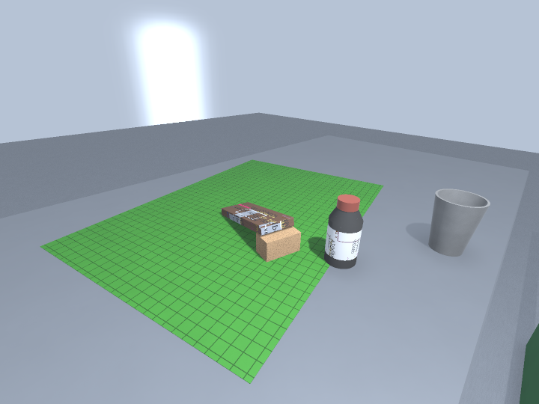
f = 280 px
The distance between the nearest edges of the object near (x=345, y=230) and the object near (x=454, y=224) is 0.13 metres.
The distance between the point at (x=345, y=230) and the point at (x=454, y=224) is 0.17 metres.
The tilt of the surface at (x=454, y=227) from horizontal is 83°.
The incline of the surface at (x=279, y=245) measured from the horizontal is 90°.
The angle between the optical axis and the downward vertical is 65°.
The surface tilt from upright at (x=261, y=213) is 77°.
